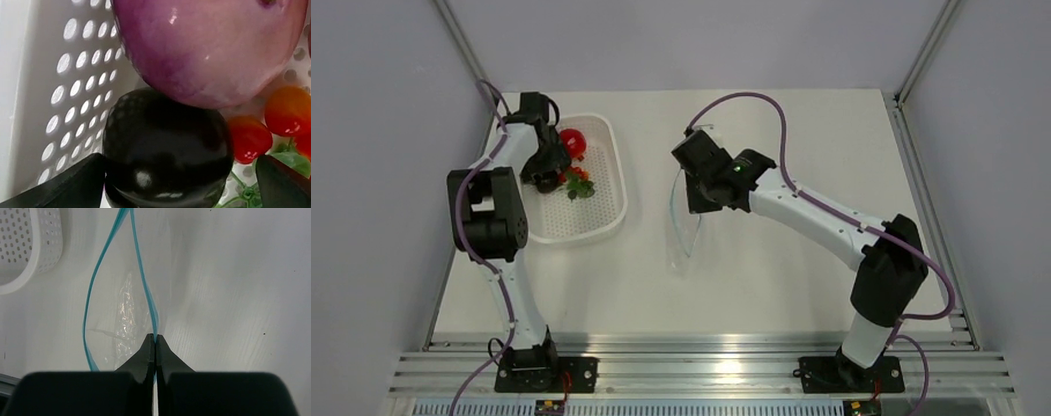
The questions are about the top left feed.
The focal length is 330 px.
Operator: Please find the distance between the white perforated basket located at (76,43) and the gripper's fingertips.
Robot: From the end effector fingertips to the white perforated basket located at (76,43) it is 0.070 meters.
